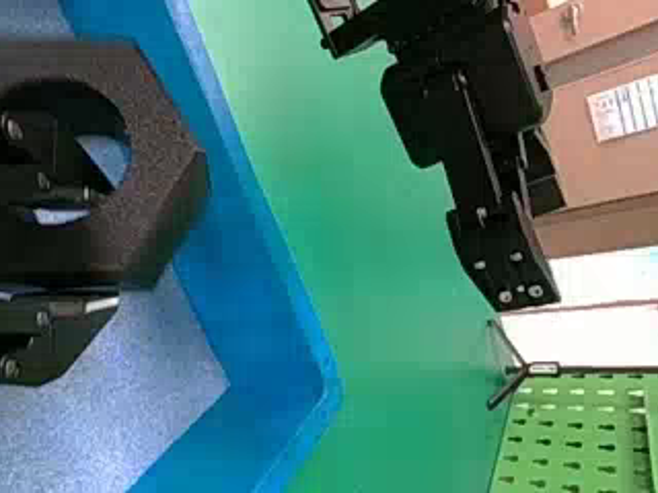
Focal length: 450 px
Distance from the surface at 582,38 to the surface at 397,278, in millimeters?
About 1967 millimeters apart.

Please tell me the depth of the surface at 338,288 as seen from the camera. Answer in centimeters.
Estimated at 52.7 centimeters.

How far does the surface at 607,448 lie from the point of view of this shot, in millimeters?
783 millimeters, roughly.

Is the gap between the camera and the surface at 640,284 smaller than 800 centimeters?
Yes.

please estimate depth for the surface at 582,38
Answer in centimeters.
203.4 centimeters or so.

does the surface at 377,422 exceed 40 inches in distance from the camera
No.

